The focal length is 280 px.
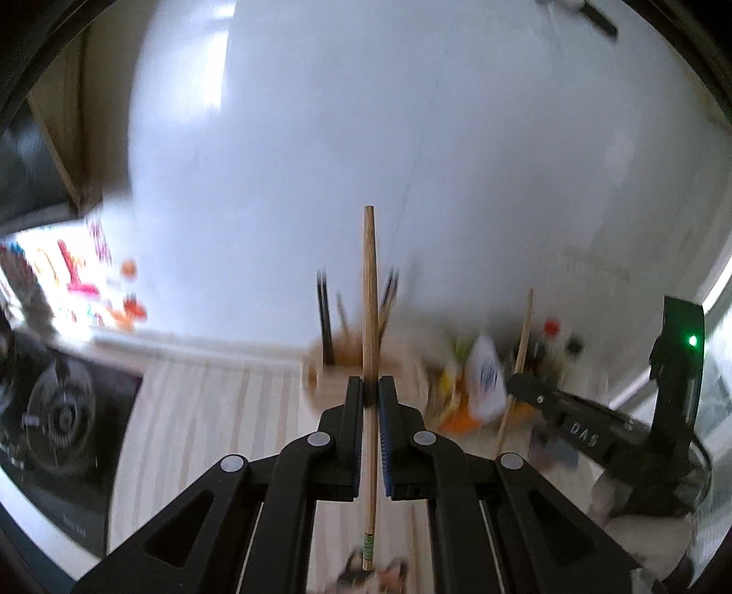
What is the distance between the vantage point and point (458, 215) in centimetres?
30.4

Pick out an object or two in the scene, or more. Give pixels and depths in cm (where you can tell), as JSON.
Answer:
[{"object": "wooden chopstick", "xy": [369, 292]}, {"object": "round wooden utensil holder", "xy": [338, 360], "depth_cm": 31.0}]

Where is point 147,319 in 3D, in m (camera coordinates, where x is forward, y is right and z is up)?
(0.370, -0.387, -0.007)

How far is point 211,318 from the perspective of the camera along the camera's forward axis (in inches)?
15.14

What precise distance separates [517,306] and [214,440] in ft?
1.775

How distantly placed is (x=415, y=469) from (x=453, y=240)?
1.006ft

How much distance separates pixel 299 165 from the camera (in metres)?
0.246

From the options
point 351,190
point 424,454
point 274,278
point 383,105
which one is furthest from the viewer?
point 274,278

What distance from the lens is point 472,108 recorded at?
0.208m

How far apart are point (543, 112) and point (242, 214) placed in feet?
1.185

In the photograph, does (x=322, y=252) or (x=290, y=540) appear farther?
(x=322, y=252)

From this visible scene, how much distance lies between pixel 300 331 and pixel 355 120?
1.003ft

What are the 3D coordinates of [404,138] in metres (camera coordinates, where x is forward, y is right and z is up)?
(0.235, 0.033, 0.175)

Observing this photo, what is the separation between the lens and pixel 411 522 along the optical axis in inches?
12.82

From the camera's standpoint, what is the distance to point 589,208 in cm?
28.5

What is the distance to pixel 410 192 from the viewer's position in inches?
11.00

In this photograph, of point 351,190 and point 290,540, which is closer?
point 290,540

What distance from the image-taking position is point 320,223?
299 millimetres
